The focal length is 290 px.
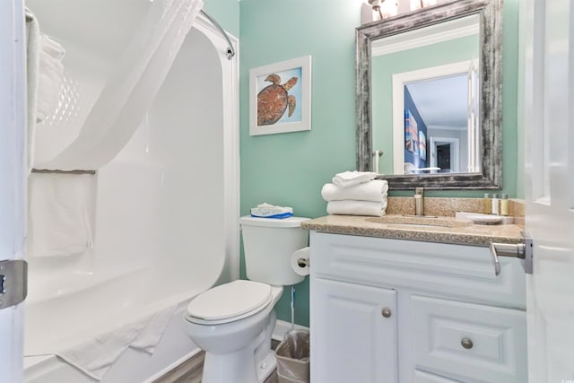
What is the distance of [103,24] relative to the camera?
6.22 feet

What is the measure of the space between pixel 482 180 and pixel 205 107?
179 cm

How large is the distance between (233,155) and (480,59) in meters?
1.53

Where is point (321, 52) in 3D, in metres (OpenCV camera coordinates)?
(0.22, -0.87, 1.79)

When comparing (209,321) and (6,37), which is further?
(209,321)

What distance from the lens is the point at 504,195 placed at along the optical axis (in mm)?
1292

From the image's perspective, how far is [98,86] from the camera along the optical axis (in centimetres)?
209

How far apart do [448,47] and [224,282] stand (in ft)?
6.34

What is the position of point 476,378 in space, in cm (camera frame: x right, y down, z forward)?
(63, 62, 96)

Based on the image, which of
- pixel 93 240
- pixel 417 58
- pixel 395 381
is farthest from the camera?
pixel 93 240

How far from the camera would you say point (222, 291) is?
1.51 meters

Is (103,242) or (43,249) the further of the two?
(103,242)

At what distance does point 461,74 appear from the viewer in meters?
1.40

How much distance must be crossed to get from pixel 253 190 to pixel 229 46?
101cm

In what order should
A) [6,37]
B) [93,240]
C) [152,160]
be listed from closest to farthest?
[6,37], [93,240], [152,160]

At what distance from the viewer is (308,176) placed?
6.08 ft

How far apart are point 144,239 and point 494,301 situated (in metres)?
2.15

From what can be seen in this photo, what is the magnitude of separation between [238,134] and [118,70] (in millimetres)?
1003

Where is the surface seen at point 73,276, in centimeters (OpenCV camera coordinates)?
(-134, 53, 179)

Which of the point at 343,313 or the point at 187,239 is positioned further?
the point at 187,239

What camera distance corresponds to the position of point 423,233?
1010 millimetres

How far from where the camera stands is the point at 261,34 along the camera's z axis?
2014mm

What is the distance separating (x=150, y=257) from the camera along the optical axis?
2184mm
